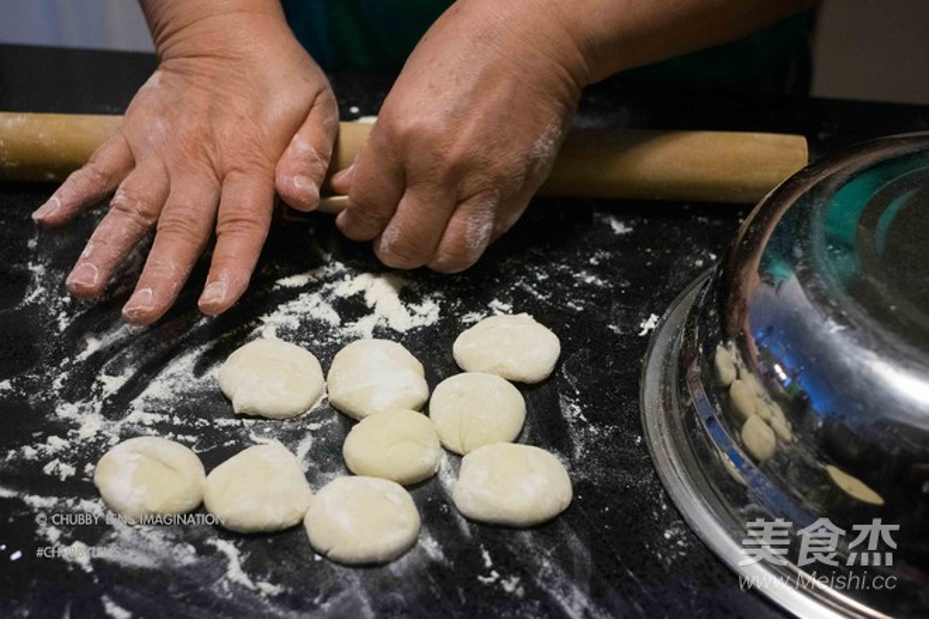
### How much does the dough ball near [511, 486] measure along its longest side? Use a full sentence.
The longest visible dimension of the dough ball near [511, 486] is 5.0 cm.

